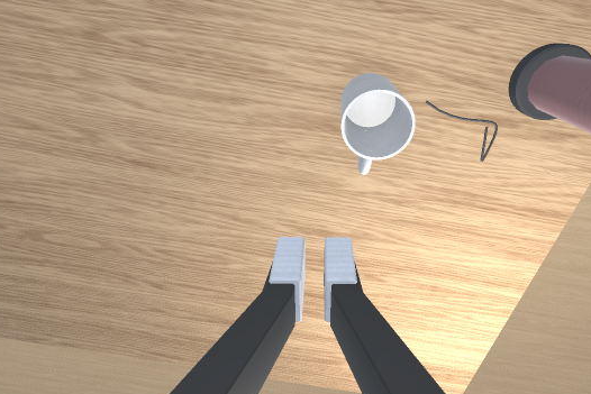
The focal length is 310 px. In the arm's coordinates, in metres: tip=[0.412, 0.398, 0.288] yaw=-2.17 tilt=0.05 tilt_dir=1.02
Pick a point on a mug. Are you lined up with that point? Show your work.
Mug: pixel (375, 119)
Spot straight below the gripper: (334, 79)
Gap right in the picture: about 0.057 m
Gap up in the picture: about -0.050 m
Picture right, in the arm's axes = (cos(yaw), sin(yaw)) = (cos(-2.17), sin(-2.17)) = (-0.564, -0.826)
Picture up, in the arm's axes = (-sin(yaw), cos(yaw)) = (0.826, -0.564)
Move = gap right * picture right + gap up * picture up = 0.057 * (-0.564, -0.826) + (-0.050) * (0.826, -0.564) = (-0.073, -0.019) m
New position = tip + move = (0.412, 0.398) + (-0.073, -0.019) = (0.339, 0.379) m
Length of the move = sqrt((-0.073)^2 + (-0.019)^2) = 0.075 m
Lined up (within 0.02 m)? 0.075 >= 0.02, so no
